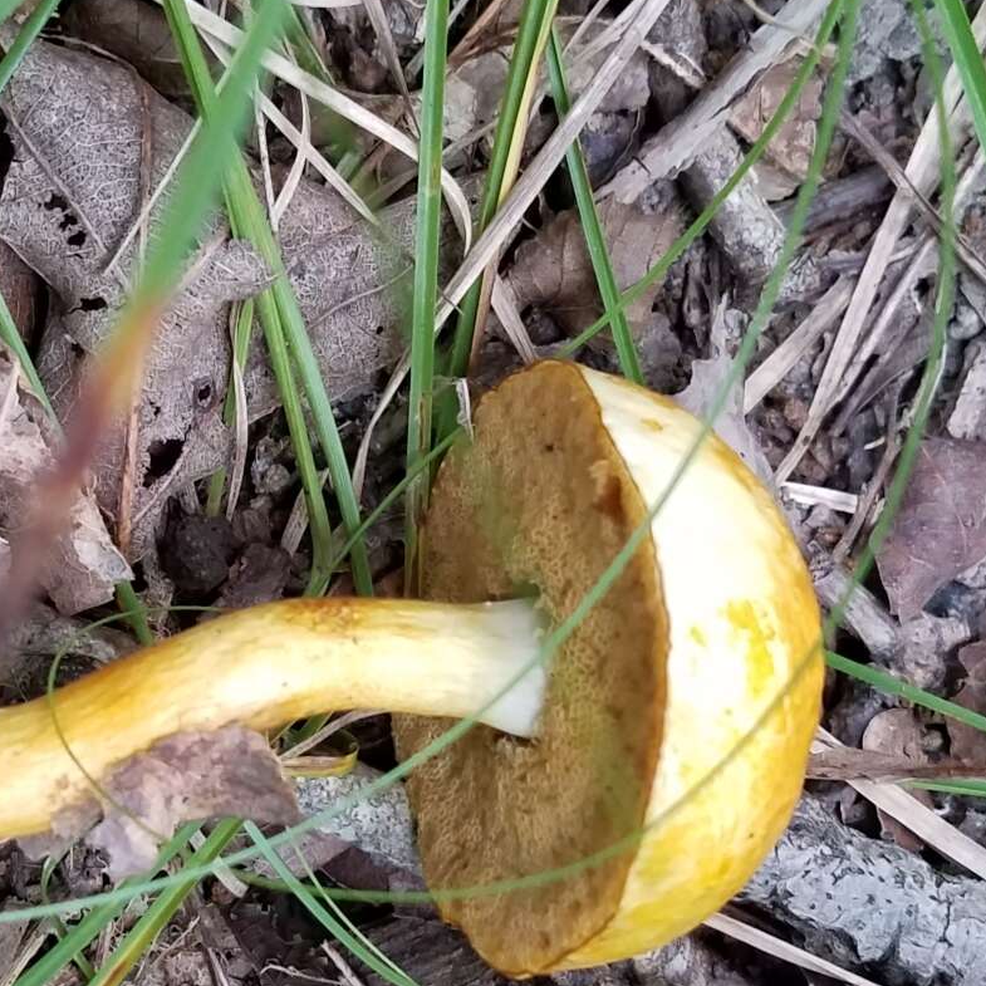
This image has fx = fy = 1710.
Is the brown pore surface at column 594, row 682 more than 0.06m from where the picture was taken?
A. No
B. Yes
B.
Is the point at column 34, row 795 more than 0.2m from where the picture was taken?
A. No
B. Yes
A.
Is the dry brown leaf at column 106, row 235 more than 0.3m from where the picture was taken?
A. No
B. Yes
A.
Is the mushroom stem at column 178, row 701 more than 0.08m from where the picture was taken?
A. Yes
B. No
A.
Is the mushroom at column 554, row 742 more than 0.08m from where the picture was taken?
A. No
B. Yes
B.
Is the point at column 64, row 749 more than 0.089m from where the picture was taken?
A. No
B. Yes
B.
